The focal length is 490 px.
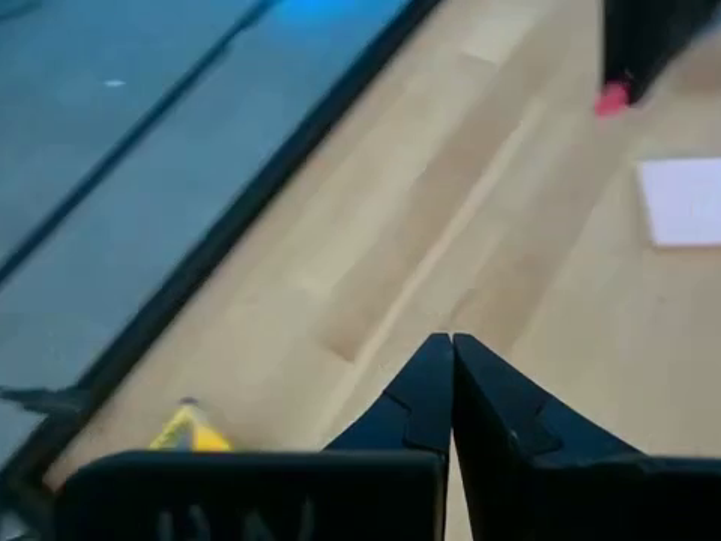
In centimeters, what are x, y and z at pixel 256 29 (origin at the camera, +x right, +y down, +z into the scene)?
(-39.2, -91.8, 189.6)

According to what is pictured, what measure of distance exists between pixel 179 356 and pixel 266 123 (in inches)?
53.94

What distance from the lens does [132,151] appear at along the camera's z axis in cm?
170.5

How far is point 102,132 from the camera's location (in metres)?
1.76

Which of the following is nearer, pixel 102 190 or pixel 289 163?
pixel 289 163

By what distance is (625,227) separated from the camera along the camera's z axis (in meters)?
0.36

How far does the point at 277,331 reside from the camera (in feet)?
1.27

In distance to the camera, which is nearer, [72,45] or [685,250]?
[685,250]

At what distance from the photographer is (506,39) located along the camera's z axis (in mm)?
470

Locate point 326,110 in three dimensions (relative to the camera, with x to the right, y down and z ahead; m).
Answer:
(-0.030, -0.148, 0.455)

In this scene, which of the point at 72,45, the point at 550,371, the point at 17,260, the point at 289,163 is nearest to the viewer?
the point at 550,371

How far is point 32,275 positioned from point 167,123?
2.094ft

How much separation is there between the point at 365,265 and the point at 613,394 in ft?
0.68

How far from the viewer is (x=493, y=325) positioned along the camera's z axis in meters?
0.35

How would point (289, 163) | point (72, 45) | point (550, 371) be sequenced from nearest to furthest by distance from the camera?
point (550, 371), point (289, 163), point (72, 45)

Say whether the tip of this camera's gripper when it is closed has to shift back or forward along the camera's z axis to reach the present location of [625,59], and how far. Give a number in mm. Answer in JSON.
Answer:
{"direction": "forward", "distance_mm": 113}

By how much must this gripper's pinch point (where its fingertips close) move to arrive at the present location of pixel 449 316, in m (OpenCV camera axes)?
(0.047, 0.014, 0.254)

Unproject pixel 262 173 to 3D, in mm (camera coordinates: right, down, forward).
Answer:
(-85, -85, 436)

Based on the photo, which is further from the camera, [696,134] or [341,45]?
[341,45]

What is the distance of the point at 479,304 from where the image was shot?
36.1 cm

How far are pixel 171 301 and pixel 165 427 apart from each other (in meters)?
0.10

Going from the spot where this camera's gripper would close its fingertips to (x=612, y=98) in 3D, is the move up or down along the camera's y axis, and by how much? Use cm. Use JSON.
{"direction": "up", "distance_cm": 10.6}

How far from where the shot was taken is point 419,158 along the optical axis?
0.43 metres

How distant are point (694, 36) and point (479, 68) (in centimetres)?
27.1

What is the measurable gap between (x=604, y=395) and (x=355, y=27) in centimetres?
176.4

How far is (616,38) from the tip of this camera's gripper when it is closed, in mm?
195

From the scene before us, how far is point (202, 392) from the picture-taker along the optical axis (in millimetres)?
378
